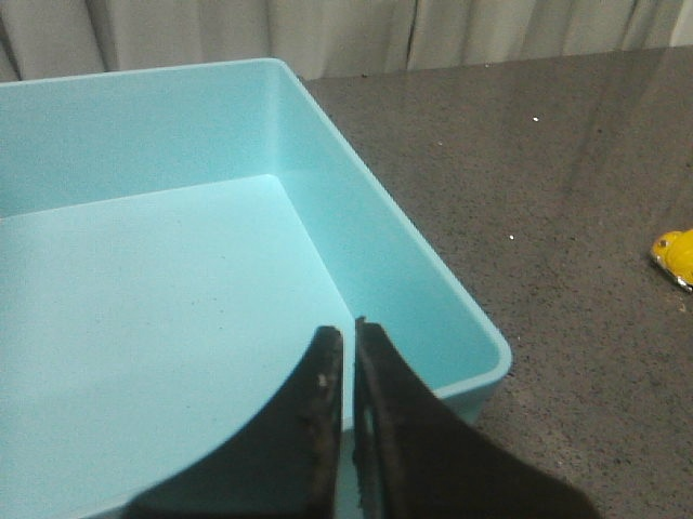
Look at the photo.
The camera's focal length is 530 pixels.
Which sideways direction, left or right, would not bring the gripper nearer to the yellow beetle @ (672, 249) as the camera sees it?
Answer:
Left
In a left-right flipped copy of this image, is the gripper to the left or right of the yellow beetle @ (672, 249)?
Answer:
Right
